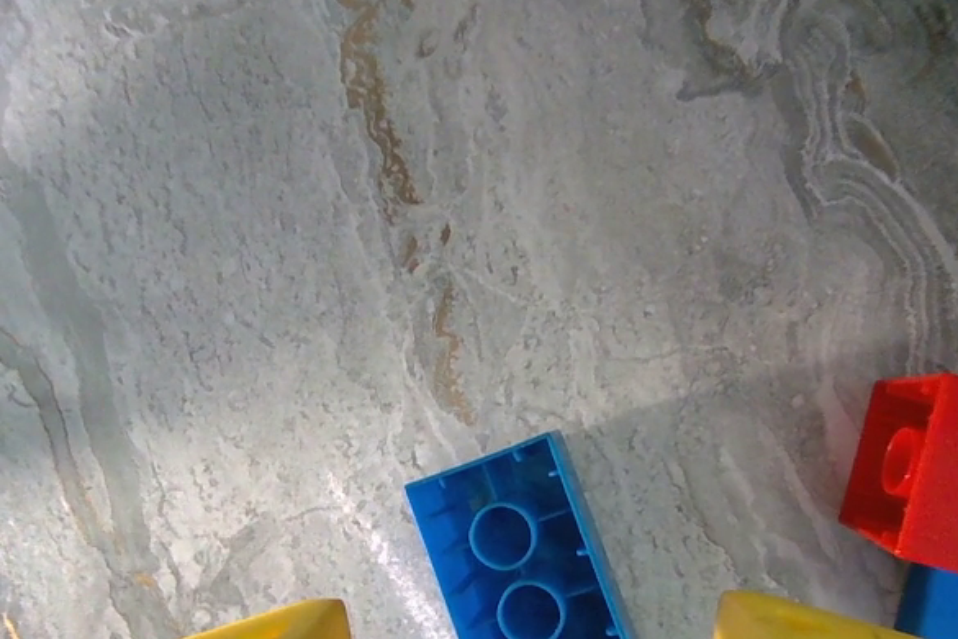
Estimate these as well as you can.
In an image editor, if I drag the gripper horizontally until it overlaps the red brick at (950, 484), which direction, left or right, do I drag?
Answer:
Right.
When swapping the upturned blue brick at (533, 605) and the red brick at (950, 484), which object travels toward the left of the frame: the red brick at (950, 484) or the upturned blue brick at (533, 605)?
Answer:
The red brick.
